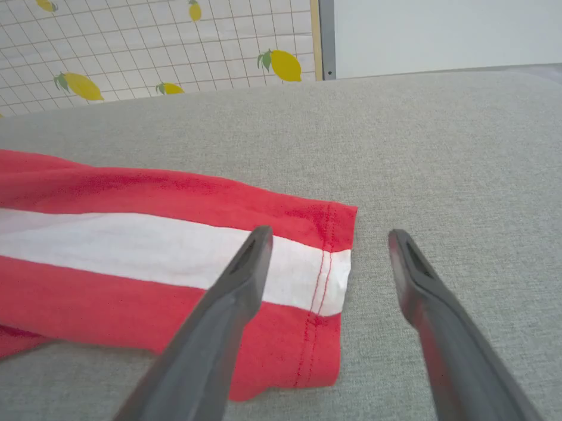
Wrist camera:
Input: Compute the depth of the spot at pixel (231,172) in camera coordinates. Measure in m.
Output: around 0.24 m
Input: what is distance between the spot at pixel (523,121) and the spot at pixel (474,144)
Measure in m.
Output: around 0.08 m
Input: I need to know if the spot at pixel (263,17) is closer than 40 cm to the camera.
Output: no
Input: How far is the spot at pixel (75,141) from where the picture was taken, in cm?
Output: around 32 cm
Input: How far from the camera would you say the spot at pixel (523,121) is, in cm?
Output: around 25 cm
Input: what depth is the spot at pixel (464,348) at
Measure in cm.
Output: around 6 cm
